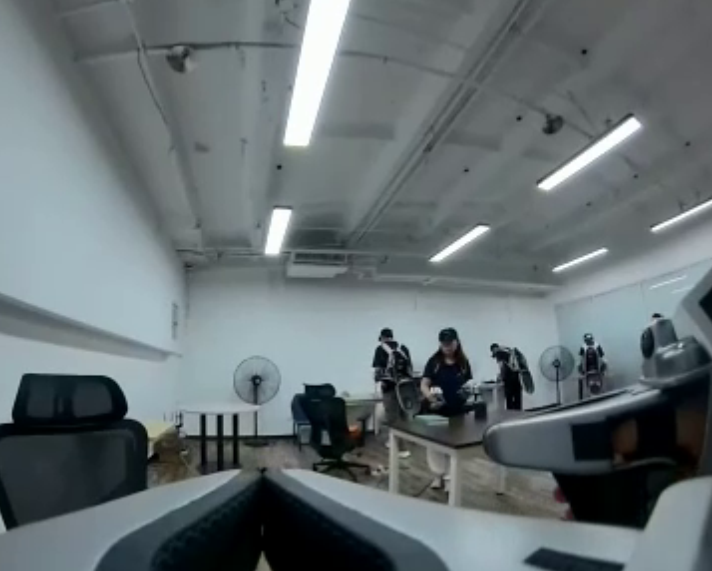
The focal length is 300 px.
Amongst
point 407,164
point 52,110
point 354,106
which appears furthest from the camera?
point 407,164

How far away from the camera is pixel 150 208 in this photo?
105.68 inches

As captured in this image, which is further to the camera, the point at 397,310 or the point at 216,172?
the point at 397,310

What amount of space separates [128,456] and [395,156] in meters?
3.488

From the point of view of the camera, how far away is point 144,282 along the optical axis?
2474 mm

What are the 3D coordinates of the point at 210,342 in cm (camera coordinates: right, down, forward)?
(-224.9, 88.3, 424.5)

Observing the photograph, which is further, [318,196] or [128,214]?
[318,196]

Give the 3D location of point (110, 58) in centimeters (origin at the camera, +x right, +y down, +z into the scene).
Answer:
(-128.0, -142.1, 116.6)

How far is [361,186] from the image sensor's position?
376.8cm

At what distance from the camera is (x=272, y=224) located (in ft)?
10.448

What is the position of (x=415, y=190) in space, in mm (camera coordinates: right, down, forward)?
(829, -1265, 4172)

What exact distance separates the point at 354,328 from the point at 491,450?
5.051 m

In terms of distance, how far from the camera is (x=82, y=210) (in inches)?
52.43

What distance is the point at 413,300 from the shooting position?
18.768 feet

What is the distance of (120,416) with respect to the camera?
0.657 metres

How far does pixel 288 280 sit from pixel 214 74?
3.532 m

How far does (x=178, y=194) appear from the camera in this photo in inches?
109.24

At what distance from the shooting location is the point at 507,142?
11.249 feet

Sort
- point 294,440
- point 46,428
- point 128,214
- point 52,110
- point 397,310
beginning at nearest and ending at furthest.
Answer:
point 46,428 → point 52,110 → point 128,214 → point 294,440 → point 397,310

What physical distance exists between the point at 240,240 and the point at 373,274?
7.369 ft

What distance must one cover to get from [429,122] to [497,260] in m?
3.943

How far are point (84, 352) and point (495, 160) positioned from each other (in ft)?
15.303

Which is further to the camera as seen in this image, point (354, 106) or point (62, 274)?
point (354, 106)
